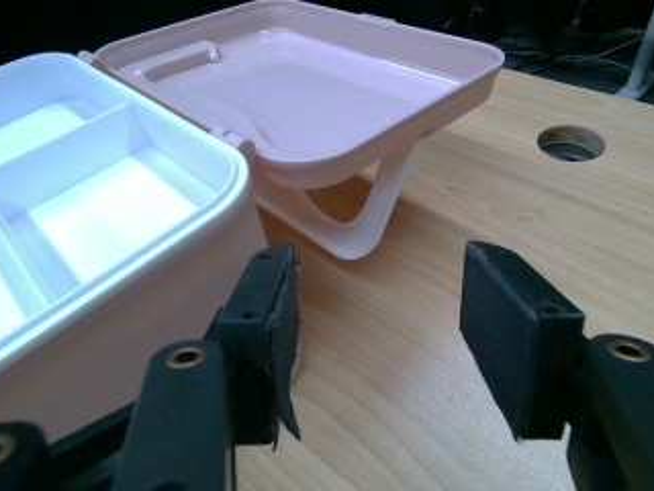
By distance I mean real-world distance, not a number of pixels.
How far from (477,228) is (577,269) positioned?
6.7 centimetres

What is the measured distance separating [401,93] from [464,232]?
0.339 ft

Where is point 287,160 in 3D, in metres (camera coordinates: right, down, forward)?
(-0.016, -0.034, 0.178)

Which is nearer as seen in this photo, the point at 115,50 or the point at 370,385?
the point at 370,385

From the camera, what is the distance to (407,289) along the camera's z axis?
0.910 ft

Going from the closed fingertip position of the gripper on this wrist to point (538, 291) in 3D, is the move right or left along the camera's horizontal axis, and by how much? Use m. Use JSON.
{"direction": "right", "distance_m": 0.023}

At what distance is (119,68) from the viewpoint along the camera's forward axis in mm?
296

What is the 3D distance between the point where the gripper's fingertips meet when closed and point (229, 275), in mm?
75

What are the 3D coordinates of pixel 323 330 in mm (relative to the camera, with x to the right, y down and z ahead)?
(-1, 51, 267)

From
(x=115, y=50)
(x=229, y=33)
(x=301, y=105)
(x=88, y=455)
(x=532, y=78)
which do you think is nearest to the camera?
(x=88, y=455)

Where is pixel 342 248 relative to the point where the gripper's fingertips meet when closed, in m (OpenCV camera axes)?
(-0.004, -0.005, 0.150)

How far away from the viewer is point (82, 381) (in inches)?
5.64

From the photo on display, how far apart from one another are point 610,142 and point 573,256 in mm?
131

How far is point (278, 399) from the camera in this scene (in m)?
0.076

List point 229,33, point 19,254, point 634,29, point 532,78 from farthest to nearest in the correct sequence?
point 634,29
point 532,78
point 229,33
point 19,254

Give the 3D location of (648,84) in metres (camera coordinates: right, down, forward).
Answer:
(1.095, -0.546, 1.455)

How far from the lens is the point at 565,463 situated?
7.79 inches

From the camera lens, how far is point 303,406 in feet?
0.778

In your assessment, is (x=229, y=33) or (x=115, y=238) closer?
(x=115, y=238)

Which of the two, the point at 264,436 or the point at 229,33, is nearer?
the point at 264,436

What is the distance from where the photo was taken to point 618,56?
1.646 metres

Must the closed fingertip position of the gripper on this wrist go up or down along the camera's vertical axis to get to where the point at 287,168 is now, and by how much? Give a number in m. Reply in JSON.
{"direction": "up", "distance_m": 0.037}

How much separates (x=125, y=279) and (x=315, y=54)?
9.66 inches

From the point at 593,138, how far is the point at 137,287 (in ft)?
1.179

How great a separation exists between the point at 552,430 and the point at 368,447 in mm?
159

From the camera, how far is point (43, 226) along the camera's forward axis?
0.199 m

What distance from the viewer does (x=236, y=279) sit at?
6.78 inches
